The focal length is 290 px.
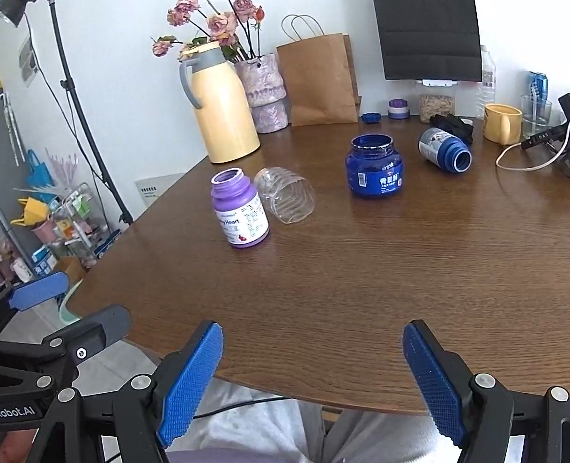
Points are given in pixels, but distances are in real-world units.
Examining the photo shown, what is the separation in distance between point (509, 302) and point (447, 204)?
0.187 metres

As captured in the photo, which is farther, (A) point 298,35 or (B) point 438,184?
(A) point 298,35

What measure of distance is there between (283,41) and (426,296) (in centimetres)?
80.1

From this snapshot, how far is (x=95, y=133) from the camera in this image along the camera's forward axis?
4.128ft

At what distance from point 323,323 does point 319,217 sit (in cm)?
18.2

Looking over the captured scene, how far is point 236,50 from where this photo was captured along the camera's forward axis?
0.688 metres

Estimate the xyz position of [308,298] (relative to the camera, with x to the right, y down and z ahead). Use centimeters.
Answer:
(2.4, 7.1, 30.1)

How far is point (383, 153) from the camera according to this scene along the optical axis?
379 mm

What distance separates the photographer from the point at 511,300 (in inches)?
8.62

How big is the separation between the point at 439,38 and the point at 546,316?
0.635 meters

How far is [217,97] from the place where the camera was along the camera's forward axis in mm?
618

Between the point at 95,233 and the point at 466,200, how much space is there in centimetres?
208.7

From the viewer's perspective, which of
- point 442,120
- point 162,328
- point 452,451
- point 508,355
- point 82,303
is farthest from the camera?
point 442,120

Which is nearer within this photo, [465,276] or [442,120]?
[465,276]

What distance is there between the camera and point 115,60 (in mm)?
941

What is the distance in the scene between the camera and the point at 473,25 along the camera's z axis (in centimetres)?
43.7

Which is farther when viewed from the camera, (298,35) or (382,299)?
(298,35)

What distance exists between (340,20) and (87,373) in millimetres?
1942

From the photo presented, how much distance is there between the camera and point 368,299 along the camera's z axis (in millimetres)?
279

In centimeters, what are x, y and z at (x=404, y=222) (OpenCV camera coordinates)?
(15.8, -1.2, 36.0)

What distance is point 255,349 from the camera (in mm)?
264

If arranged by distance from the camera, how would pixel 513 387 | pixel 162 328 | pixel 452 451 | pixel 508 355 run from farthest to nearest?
pixel 162 328, pixel 452 451, pixel 508 355, pixel 513 387

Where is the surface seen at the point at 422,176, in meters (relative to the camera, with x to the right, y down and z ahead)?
(0.229, -0.094, 0.440)
